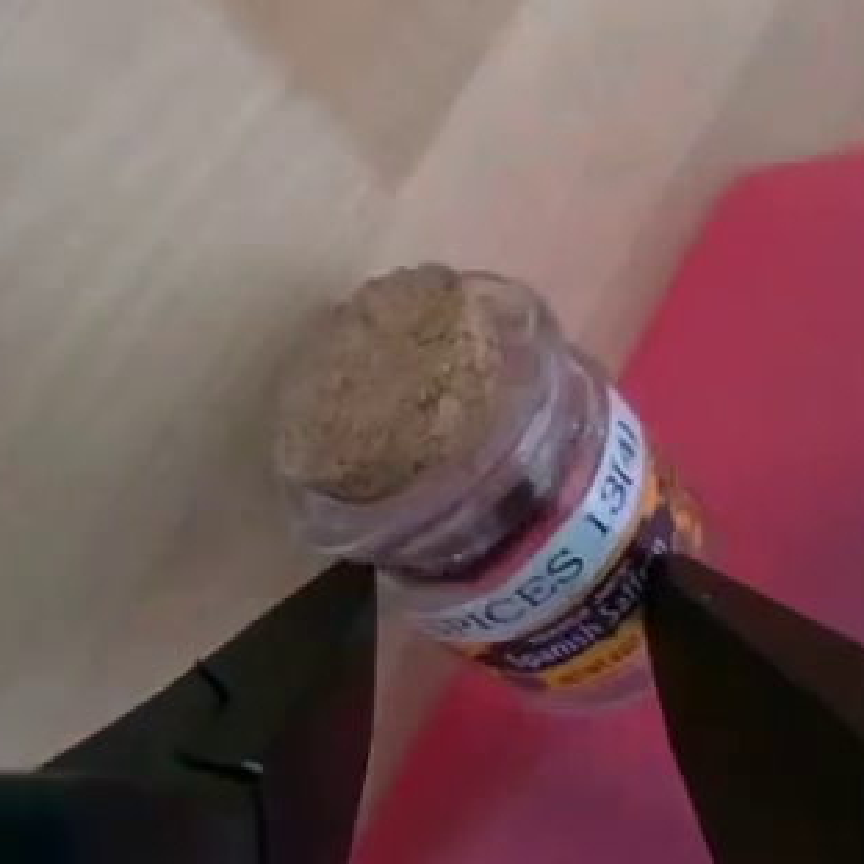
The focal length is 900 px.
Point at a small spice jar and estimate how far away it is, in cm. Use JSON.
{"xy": [474, 499], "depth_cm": 9.4}
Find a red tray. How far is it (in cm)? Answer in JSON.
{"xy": [862, 408], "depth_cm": 12.1}
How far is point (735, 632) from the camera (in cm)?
8.2
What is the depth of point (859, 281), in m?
0.133
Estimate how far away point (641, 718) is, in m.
0.120
